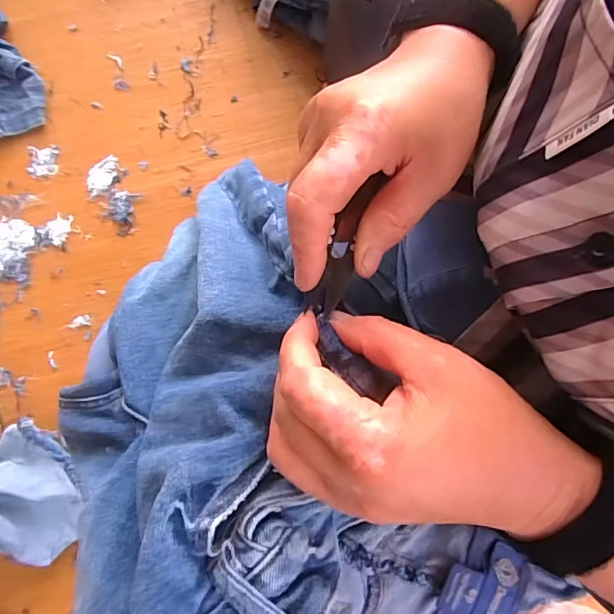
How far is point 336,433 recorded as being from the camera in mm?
196

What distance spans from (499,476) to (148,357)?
267mm

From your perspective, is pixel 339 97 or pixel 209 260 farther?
pixel 209 260

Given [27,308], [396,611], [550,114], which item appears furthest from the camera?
[27,308]

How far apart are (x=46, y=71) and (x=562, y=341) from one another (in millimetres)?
1025

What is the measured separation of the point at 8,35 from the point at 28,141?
232 mm

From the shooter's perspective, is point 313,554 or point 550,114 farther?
point 313,554

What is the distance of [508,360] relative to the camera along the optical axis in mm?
287

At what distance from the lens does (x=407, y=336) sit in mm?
223

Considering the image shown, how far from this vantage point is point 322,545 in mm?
263

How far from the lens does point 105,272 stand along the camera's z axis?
2.663ft

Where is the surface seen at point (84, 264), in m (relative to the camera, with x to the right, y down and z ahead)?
(-0.389, -0.080, 0.816)

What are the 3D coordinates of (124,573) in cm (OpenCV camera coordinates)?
(-11.9, 16.9, 32.5)

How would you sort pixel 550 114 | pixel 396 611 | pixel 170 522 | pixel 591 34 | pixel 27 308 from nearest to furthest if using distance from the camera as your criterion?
pixel 591 34
pixel 550 114
pixel 170 522
pixel 396 611
pixel 27 308

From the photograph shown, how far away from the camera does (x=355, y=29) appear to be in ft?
2.159

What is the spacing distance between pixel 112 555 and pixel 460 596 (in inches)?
8.72

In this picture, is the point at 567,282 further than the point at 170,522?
No

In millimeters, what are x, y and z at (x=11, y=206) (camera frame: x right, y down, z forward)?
(-540, -187, 837)

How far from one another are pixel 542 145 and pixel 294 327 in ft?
0.439

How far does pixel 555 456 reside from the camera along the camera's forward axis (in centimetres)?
20.7

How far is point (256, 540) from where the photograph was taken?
0.245 metres

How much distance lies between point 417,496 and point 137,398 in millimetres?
237

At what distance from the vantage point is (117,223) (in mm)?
825
